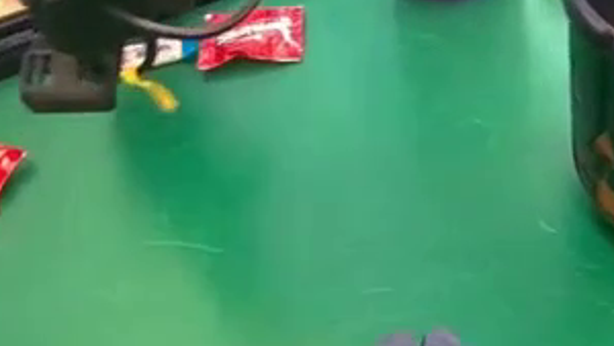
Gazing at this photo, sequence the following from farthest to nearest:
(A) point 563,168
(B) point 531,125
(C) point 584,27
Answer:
(B) point 531,125, (A) point 563,168, (C) point 584,27

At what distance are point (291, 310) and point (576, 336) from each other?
0.498ft

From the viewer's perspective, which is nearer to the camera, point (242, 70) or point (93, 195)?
point (93, 195)

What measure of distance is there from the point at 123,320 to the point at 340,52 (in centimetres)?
26.5

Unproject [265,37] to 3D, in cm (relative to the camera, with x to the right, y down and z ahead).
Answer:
(-3.2, -10.6, 54.9)

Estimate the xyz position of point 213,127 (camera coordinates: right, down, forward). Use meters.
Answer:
(-0.066, -0.032, 0.496)

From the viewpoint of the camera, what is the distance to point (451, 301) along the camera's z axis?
1.149 ft

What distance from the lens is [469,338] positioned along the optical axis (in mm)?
332

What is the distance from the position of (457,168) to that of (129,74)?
0.29 m

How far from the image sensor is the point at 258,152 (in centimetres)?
46.8

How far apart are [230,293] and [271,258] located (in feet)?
0.11

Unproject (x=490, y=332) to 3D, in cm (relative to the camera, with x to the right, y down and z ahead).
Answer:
(9.5, 8.2, 33.2)

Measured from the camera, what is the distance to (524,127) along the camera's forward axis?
0.43 metres

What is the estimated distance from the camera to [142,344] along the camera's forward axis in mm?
374

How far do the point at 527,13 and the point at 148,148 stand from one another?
0.999 feet

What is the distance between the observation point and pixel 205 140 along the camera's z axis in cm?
48.9

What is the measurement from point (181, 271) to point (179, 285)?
0.035ft

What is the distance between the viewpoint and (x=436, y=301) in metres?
0.35

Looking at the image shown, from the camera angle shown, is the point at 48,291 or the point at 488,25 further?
the point at 488,25

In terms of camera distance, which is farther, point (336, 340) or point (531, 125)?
point (531, 125)

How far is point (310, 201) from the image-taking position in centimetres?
42.5

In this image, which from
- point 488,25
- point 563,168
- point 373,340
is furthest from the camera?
point 488,25

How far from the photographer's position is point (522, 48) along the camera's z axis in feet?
1.60
